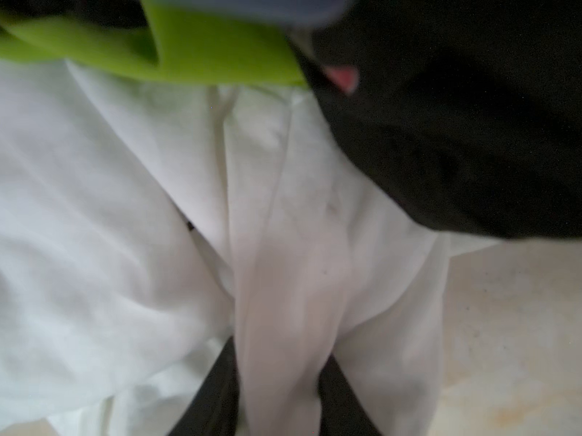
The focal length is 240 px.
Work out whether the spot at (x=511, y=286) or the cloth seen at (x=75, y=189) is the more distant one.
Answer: the spot at (x=511, y=286)
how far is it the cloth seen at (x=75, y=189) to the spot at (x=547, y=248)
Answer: approx. 7 in
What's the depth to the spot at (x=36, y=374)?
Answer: approx. 3 in
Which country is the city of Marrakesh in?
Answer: Morocco
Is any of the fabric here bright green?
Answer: Yes, there is a bright lime-green piece near the top left.
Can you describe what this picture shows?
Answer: It is a close-up of rumpled white, black and lime-green fabric on a pale surface, with dark gripper fingers at the bottom edge.
